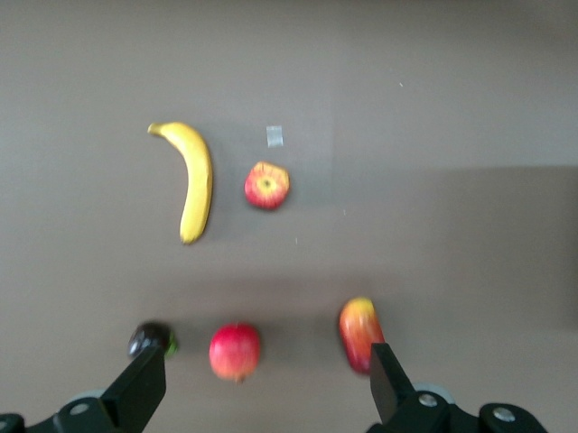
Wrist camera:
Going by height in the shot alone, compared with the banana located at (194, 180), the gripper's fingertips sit lower.
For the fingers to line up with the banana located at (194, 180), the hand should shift 135 mm to the left.
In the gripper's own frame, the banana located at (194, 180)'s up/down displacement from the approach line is 89 mm up.
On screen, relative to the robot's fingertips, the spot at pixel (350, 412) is lower.
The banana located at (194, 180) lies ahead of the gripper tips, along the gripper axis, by 365 mm.
